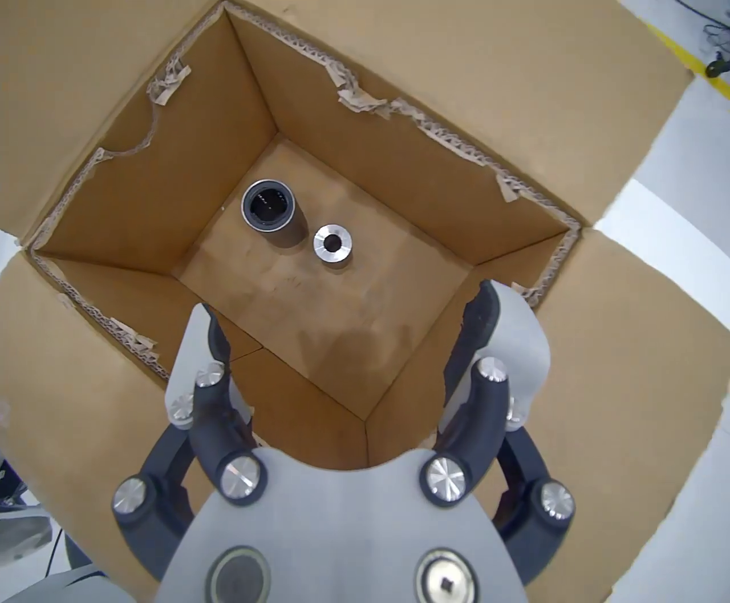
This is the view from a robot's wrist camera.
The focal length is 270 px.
Query: How far would I have to move to get from the dark cylinder at pixel (268,205) to point (117,543) in a straight line?
Result: About 0.276 m
Query: Which one is deeper in the image, the dark cylinder at pixel (268,205) or point (600,172)?
Result: The dark cylinder at pixel (268,205)
Query: Please report the distance between the lens and point (353,136).
Result: About 0.233 m
